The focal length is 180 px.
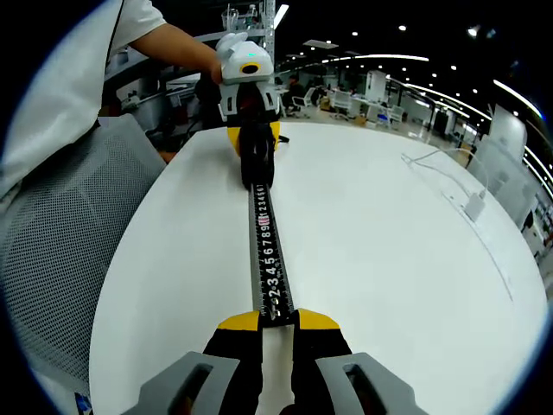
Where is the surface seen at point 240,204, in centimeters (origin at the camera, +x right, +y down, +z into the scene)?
(-4.7, -1.8, 22.0)

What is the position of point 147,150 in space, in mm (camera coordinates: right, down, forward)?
(-278, -146, 293)

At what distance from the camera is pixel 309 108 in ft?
13.325

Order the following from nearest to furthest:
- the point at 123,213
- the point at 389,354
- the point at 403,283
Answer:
the point at 389,354 → the point at 403,283 → the point at 123,213

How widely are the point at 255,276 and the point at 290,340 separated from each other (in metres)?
0.062

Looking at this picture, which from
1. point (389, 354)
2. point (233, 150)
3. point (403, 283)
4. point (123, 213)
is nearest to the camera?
point (389, 354)

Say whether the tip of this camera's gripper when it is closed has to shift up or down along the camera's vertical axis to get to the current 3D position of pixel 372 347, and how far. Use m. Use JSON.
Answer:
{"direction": "down", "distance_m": 0.036}

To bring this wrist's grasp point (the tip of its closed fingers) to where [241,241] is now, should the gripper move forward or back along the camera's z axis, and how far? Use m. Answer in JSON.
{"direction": "forward", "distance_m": 0.052}

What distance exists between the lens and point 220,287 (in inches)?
5.53

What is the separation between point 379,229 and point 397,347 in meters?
0.134

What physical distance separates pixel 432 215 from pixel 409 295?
0.163 meters

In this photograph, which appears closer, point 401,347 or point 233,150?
point 401,347

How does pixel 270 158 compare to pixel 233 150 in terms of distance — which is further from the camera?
pixel 233 150

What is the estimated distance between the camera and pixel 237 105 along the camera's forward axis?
9.74 inches

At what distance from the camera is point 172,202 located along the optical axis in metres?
0.225

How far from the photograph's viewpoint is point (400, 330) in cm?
10.6

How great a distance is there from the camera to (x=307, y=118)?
11.074 ft

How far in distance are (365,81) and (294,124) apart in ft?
17.353

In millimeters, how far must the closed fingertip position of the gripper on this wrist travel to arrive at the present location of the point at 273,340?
30

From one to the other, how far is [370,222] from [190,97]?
4.367 feet

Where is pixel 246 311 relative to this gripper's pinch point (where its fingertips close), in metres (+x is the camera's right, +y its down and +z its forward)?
(-0.029, 0.009, 0.001)

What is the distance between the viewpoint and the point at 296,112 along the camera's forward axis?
3.745m

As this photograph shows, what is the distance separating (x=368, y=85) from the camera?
144.80 inches

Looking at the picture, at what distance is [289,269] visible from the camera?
0.155 meters

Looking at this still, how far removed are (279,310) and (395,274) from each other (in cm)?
11.9

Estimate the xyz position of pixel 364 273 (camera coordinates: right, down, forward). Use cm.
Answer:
(7.8, 5.0, 15.0)

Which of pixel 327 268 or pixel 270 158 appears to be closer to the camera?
pixel 327 268
